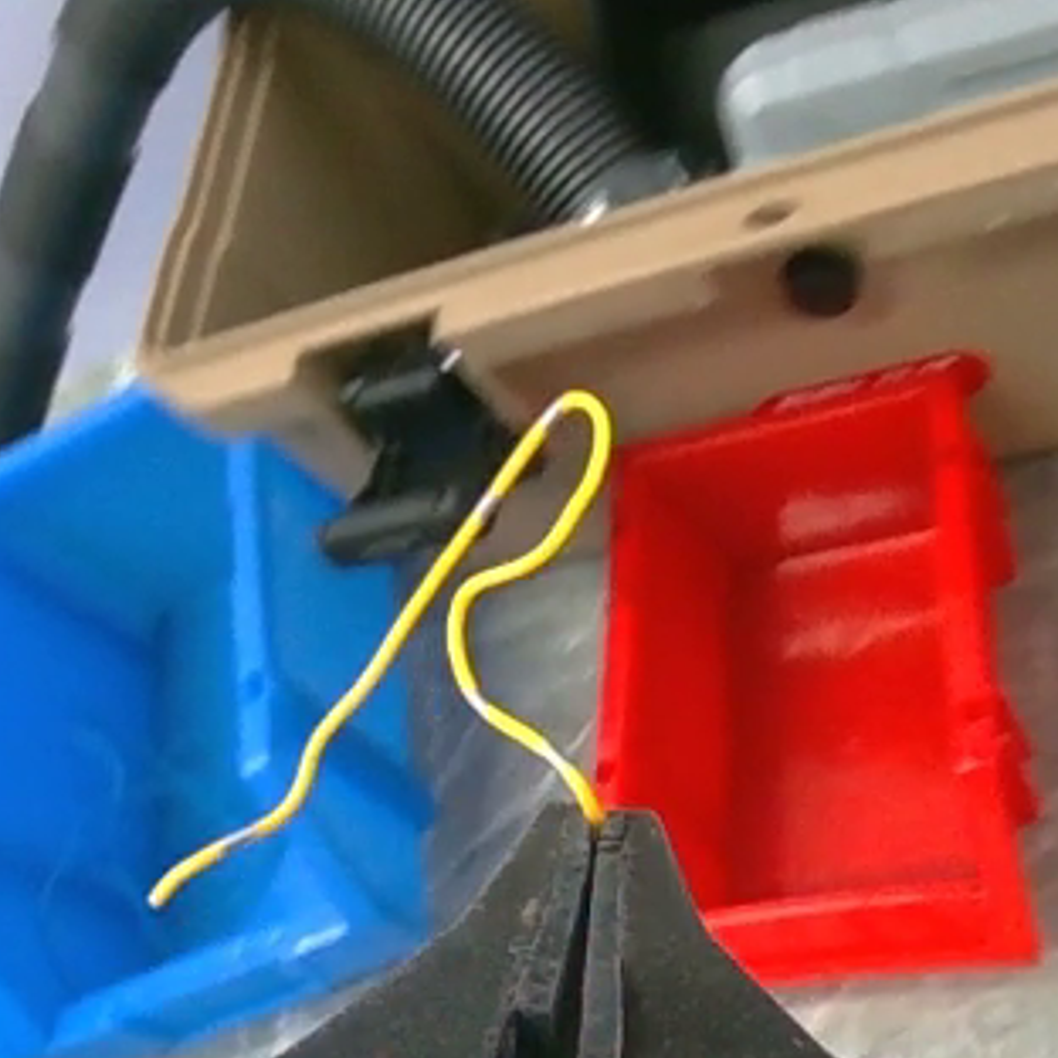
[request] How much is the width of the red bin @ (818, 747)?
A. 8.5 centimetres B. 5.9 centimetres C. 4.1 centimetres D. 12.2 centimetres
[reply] D
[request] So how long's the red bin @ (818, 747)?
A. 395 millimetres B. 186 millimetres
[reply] B
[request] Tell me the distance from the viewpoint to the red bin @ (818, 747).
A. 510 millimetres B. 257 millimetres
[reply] A
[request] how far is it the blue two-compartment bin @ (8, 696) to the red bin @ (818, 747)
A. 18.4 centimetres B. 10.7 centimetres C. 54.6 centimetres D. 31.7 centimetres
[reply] D
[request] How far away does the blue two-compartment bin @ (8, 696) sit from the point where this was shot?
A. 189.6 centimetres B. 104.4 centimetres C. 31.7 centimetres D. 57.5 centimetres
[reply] D
